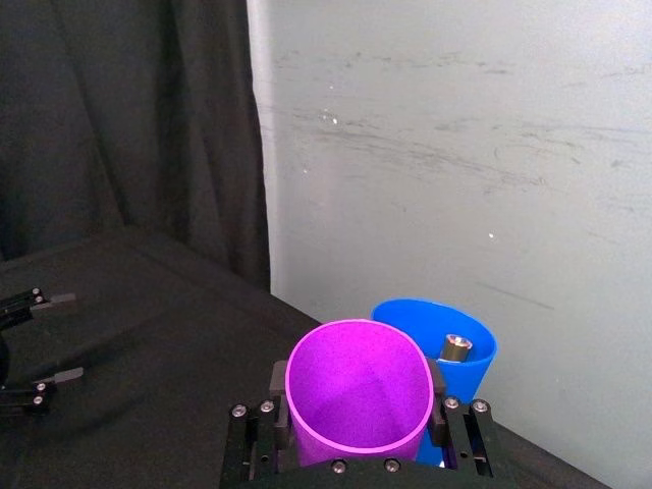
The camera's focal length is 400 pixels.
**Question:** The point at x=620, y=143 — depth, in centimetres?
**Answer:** 47.6 centimetres

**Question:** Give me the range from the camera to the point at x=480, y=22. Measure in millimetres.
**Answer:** 534 millimetres

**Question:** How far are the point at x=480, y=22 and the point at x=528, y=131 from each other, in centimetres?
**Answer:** 16.0 centimetres

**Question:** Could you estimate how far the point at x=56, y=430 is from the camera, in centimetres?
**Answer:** 37.0 centimetres

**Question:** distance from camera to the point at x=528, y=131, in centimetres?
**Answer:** 54.0 centimetres

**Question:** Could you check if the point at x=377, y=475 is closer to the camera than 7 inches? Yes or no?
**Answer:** yes

